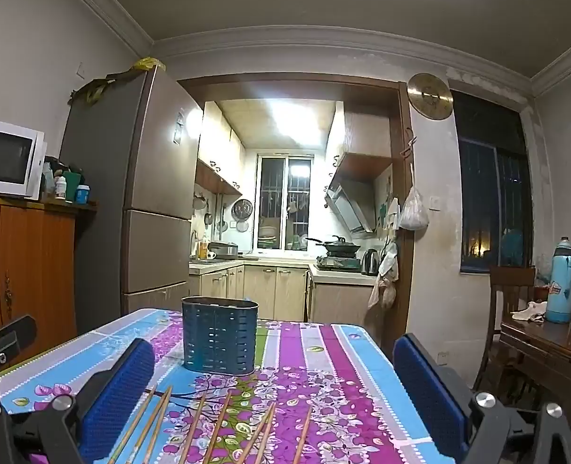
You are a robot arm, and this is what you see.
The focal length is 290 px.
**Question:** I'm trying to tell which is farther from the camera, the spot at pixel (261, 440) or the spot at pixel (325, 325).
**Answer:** spot at pixel (325, 325)

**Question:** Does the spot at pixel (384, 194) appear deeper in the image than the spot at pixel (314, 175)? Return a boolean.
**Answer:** false

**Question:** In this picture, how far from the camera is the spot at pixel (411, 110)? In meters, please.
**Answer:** 1.67

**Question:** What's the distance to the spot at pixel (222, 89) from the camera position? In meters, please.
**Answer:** 1.87

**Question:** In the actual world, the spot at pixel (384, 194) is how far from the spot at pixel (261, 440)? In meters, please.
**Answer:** 2.21

